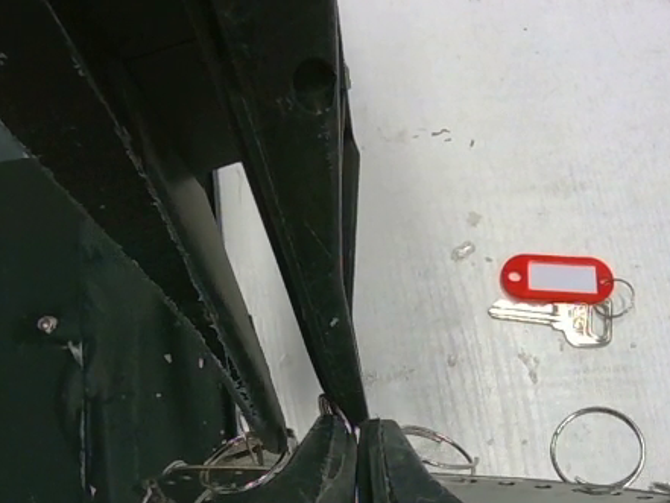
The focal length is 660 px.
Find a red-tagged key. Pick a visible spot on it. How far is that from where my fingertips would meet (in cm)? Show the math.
Where the fingertips would meet: pixel (355, 432), depth ≈ 14.9 cm
Red-tagged key: pixel (541, 277), depth ≈ 29.2 cm
Forward = object depth - fingertip depth = 29.2 - 14.9 = 14.3 cm
Right of the fingertips ≈ 7.9 cm
Down from the fingertips ≈ -5.1 cm
Straight-line distance = sqrt(forward^2 + right^2 + down^2) = sqrt(14.3^2 + 7.9^2 + (-5.1)^2) = 17.1 cm
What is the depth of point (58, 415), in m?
0.285
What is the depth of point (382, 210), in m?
0.307
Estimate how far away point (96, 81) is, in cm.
10.8
